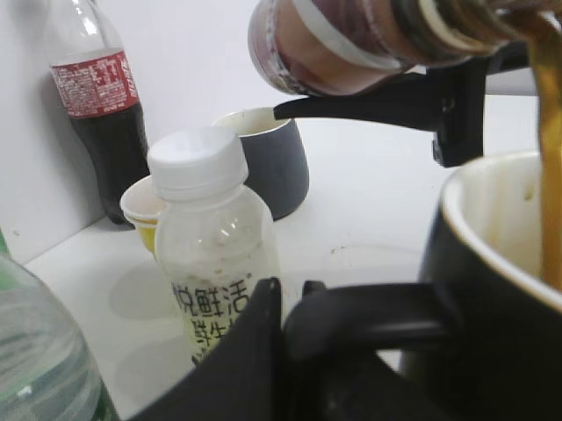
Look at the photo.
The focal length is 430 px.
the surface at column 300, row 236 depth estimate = 37cm
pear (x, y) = not visible
